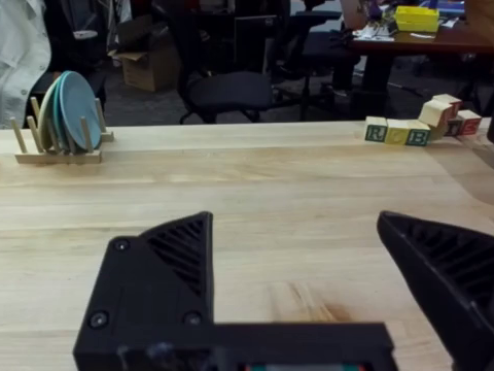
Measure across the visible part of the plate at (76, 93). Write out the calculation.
True size ~ 11.4 cm
Opposite edges: (72, 72), (85, 148)
Size in the image = sqrt((85 - 72)**2 + (148 - 72)**2) = 77 px
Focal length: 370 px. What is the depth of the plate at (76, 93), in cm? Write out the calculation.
Depth = focal length * true size / size in the image = 370 * 11.4 / 77 = 54.8 cm
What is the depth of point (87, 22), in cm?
314.9
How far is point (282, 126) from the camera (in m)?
0.67
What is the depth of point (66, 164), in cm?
57.0
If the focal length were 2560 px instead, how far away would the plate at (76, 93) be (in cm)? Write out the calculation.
Depth = focal length * true size / size in the image = 2560 * 11.4 / 77 = 379.0 cm
